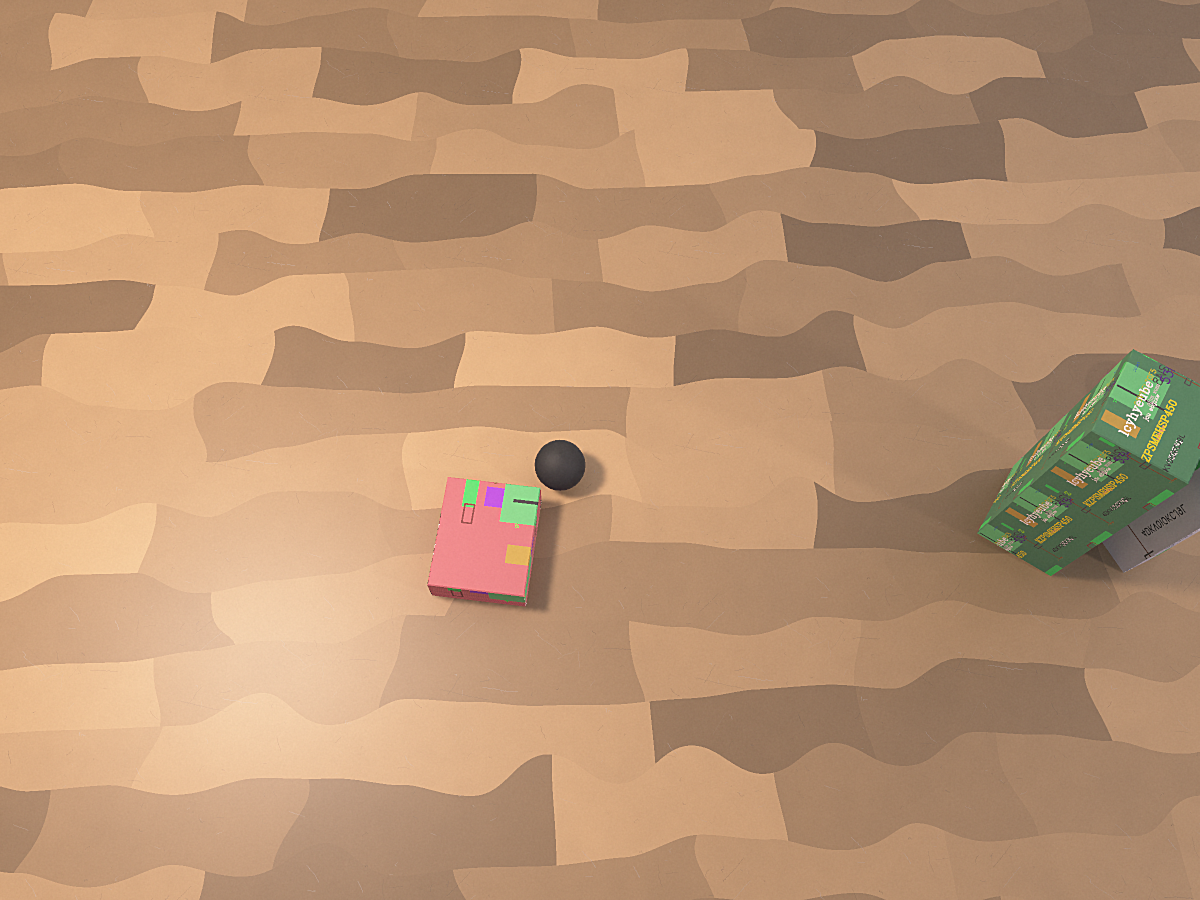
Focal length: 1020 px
Which of the two, the box @ x=1100, y=465 or the ball @ x=560, y=465, is further from the camera?

the ball

The ball @ x=560, y=465 is how far from point x=1070, y=526?

0.370 m

Distance of point x=1070, y=526 from camera < 2 m? Reply YES or NO.

YES

Give an estimate of the distance between the box @ x=1100, y=465 and point x=1082, y=419.

0.039 m

What's the as-the-crow-flies distance from point x=655, y=879 to point x=1193, y=551?

0.490 m

Point x=1082, y=419 vs point x=626, y=300: is the first one farther from the camera? Reply YES or NO.

NO

For this image, determine the depth of point x=1042, y=570.

0.789 m

How far from point x=1042, y=570 is point x=626, y=300?

0.401 m

